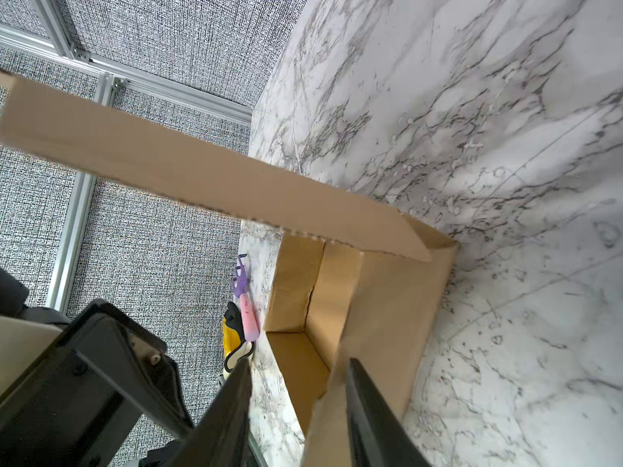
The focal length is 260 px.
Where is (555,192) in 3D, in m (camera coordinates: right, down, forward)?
(0.110, -0.018, 0.124)

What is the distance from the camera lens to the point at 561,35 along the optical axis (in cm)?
12.7

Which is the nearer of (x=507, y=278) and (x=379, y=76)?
(x=507, y=278)

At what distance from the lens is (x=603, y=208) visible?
0.361 ft

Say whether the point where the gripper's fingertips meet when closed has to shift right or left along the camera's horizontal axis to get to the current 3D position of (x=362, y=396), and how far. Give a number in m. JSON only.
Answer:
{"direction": "right", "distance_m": 0.020}

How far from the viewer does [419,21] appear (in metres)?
0.21

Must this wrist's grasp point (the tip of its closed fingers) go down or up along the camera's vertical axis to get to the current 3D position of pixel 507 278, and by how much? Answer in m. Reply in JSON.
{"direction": "up", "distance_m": 0.026}

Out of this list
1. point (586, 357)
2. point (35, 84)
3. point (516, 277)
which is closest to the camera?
point (35, 84)

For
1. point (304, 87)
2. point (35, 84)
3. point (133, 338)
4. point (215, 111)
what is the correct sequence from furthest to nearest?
point (215, 111)
point (304, 87)
point (133, 338)
point (35, 84)

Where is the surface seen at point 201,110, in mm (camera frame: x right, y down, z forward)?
(-345, -361, 789)

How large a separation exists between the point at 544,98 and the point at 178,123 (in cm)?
84.7

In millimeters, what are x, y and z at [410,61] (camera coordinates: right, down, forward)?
(81, -132, 213)

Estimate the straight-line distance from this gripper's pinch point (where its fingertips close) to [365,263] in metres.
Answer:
0.04

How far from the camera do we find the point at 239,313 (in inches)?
21.90

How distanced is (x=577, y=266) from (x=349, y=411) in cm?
10.9

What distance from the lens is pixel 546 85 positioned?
0.427 feet

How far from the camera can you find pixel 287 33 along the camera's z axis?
57.1 centimetres

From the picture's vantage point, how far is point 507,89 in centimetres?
14.6

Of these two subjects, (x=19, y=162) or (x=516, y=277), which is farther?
(x=19, y=162)

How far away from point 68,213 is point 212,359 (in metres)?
0.49

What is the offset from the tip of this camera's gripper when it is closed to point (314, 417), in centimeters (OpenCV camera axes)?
(0.7, 2.5, 1.6)

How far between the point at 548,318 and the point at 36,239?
871mm

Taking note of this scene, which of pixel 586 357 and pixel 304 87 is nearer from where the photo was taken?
pixel 586 357

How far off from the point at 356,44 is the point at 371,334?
0.30 metres

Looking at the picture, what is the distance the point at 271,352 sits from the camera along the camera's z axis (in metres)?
0.41

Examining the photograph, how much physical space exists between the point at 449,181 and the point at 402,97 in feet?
0.29

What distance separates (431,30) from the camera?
0.20 meters
